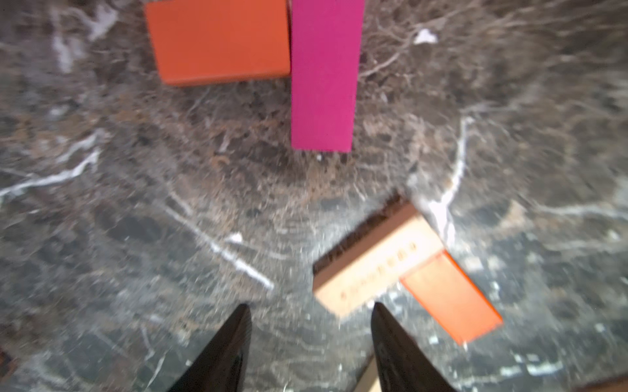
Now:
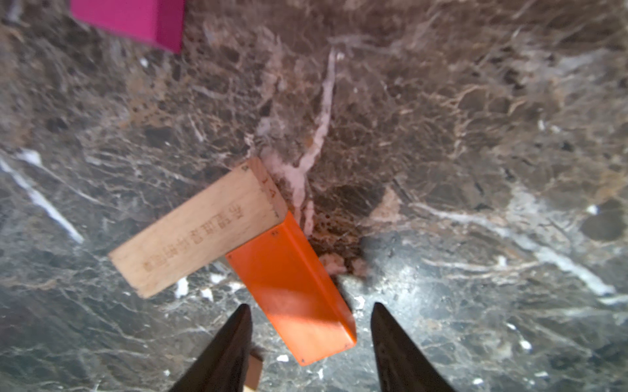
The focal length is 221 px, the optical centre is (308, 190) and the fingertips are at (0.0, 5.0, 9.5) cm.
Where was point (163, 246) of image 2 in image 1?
[355, 281]
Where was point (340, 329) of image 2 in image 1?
[490, 312]
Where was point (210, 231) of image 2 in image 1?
[391, 264]
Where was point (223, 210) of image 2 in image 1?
[402, 248]
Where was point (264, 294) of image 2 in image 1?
[430, 298]
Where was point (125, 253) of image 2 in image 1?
[325, 291]
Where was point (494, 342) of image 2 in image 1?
[612, 295]
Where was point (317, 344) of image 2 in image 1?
[472, 326]
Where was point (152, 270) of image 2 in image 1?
[346, 298]
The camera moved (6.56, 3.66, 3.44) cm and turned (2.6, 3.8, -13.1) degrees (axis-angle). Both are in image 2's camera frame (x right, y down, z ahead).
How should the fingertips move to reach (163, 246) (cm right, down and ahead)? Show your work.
Match in image 1: (355, 281)
Lens distortion: small
Without the rotation = (355, 281) rotated by (-2.6, -3.8, 13.1) degrees = (318, 299)
Disparity in x = 318 − 163 = 155 px
Pixels from centre = 318 − 308 = 10 px
Depth = (focal length × move right − pixels from centre × move ahead) ÷ disparity = (221 × 6.56 − 10 × 3.44) ÷ 155 = (1449.76 − 34.4) ÷ 155 = 1415.36 ÷ 155 = 9.1 cm
Right of the camera = (x − centre x) × depth ÷ focal length = (163 − 308) × 9.1 ÷ 221 = -6.0 cm
Down from the camera = (y − centre y) × depth ÷ focal length = (246 − 190) × 9.1 ÷ 221 = 2.3 cm
From the fingertips = (right, down, depth) − fingertips = (-6.0, 2.3, 9.1) − (0.0, 5.0, 9.5) = (-6.0, -2.7, -0.4) cm
Would the fingertips close on that exact spot? no
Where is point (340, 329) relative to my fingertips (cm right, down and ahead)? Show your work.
Match in image 1: (490, 312)
Lens distortion: small
Without the rotation = (490, 312) rotated by (-2.6, -3.8, 13.1) degrees = (439, 356)
Disparity in x = 439 − 340 = 99 px
Pixels from centre = 439 − 308 = 131 px
Depth = (focal length × move right − pixels from centre × move ahead) ÷ disparity = (221 × 6.56 − 131 × 3.44) ÷ 99 = (1449.76 − 450.64) ÷ 99 = 999.12 ÷ 99 = 10.1 cm
Right of the camera ≈ 1.5 cm
Down from the camera ≈ 6.0 cm
From the fingertips = (right, down, depth) − fingertips = (1.5, 6.0, 10.1) − (0.0, 5.0, 9.5) = (1.5, 1.0, 0.6) cm
Would the fingertips close on that exact spot? maybe
